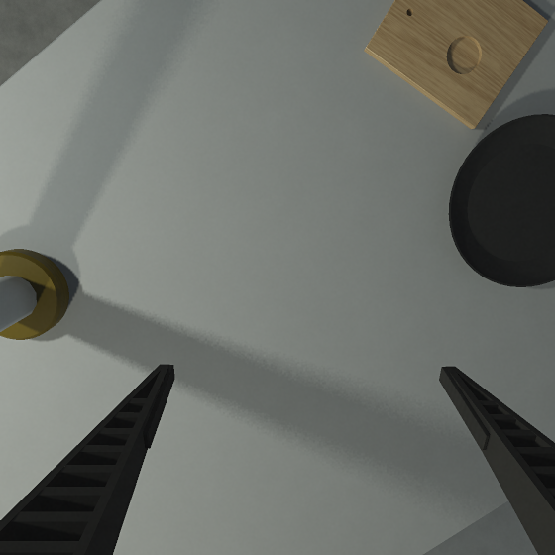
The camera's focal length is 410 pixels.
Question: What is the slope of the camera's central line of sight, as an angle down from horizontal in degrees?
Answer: 77 deg

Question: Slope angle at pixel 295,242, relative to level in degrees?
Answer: 0 deg

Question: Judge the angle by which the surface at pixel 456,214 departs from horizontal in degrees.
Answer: 31 deg

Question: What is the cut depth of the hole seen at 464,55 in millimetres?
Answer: 4 millimeters

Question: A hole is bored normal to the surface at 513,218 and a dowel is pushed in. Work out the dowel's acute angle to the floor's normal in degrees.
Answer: 0 deg

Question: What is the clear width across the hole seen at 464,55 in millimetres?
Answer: 33 millimeters

